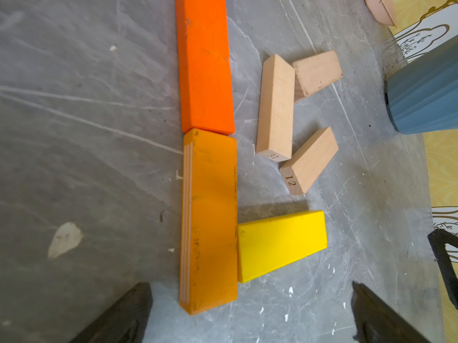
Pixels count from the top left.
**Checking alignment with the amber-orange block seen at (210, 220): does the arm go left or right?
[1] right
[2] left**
2

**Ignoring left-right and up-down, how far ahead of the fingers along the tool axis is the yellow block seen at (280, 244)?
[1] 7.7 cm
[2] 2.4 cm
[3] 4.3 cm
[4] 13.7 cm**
3

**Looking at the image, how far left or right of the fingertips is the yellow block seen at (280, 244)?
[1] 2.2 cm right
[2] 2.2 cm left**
1

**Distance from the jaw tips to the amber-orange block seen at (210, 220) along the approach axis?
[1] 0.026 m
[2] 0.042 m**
1

